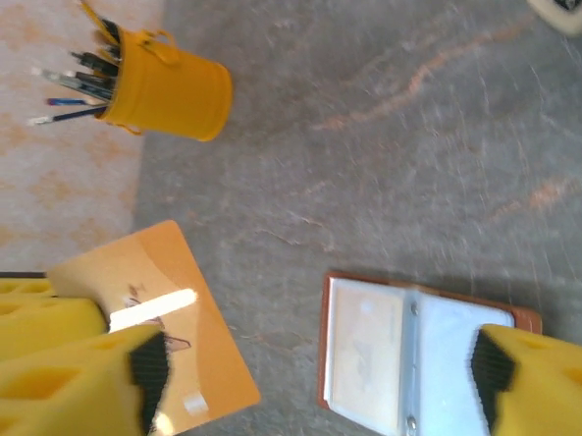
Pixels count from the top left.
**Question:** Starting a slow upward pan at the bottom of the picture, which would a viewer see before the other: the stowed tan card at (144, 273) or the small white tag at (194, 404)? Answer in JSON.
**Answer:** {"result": "the small white tag"}

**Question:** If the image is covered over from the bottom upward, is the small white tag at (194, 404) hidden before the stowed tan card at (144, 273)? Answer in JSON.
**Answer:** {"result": "yes"}

